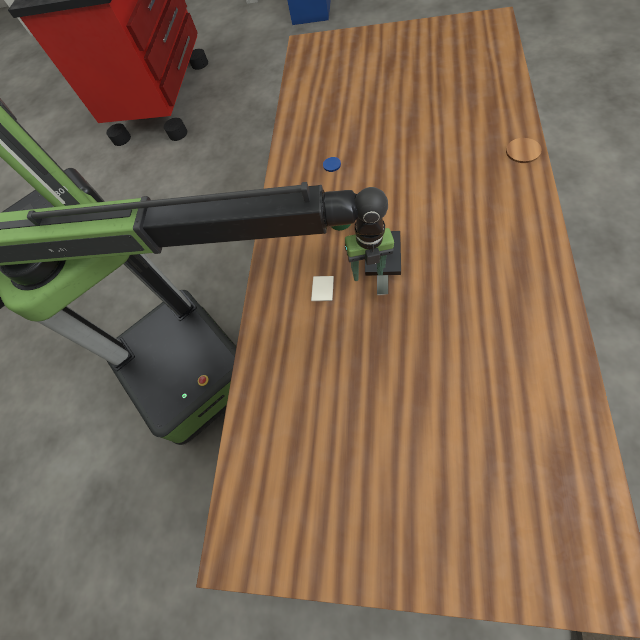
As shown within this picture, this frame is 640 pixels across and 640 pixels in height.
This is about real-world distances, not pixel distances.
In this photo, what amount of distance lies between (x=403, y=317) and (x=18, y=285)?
3.351ft

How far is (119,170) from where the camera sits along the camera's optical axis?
2.836 meters

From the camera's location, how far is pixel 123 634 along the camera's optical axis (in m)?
1.598

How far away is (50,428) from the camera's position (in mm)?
2043

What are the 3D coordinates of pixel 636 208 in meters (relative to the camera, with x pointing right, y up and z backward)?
(1.616, 0.569, -2.064)

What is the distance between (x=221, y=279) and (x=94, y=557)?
1425 millimetres

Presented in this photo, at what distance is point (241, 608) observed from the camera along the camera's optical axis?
157.3 cm

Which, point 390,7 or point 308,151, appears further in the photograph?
point 390,7

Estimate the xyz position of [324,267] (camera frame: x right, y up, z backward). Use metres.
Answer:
(0.013, 0.154, -1.185)

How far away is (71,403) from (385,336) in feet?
5.978

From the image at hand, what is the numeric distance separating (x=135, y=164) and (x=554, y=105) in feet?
9.041

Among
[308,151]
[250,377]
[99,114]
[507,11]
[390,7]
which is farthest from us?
[390,7]

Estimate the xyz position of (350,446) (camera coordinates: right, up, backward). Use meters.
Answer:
(0.072, -0.298, -0.953)

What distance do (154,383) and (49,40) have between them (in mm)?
2133

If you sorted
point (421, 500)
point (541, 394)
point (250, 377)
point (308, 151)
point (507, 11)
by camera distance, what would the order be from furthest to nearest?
1. point (507, 11)
2. point (308, 151)
3. point (250, 377)
4. point (541, 394)
5. point (421, 500)

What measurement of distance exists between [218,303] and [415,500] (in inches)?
63.40

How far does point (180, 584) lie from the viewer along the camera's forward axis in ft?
5.391

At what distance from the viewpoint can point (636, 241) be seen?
198.4 cm

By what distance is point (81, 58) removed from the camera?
94.62 inches

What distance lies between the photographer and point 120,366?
1814mm

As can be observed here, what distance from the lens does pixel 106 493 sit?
6.081 ft

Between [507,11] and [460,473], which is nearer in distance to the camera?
[460,473]

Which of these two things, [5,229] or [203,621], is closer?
[5,229]
